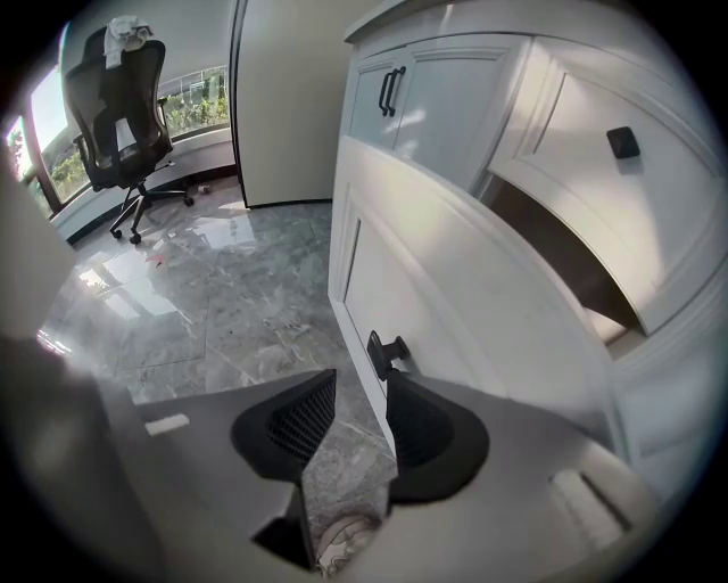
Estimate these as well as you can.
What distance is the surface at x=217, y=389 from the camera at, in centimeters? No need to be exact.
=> 32 centimeters.
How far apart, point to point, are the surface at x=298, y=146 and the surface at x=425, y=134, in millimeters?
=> 726 millimeters.
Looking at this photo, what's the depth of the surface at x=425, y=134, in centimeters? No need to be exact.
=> 25 centimeters.
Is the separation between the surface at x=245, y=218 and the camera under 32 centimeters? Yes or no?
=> No.
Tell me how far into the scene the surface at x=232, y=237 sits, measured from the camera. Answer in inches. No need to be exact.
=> 26 inches.
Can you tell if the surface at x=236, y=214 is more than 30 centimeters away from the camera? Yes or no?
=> Yes.
